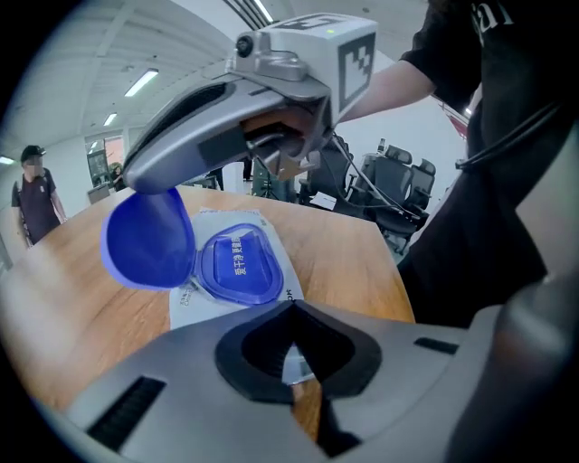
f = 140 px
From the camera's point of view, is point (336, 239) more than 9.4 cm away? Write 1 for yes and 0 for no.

1

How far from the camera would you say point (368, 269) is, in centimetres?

Roughly 17.2 cm

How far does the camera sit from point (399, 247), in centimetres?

Roughly 169.6 cm

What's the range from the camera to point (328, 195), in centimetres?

Roughly 151.2 cm

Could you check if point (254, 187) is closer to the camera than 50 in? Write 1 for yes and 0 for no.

0

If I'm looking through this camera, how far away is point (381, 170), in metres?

Roughly 1.401 m

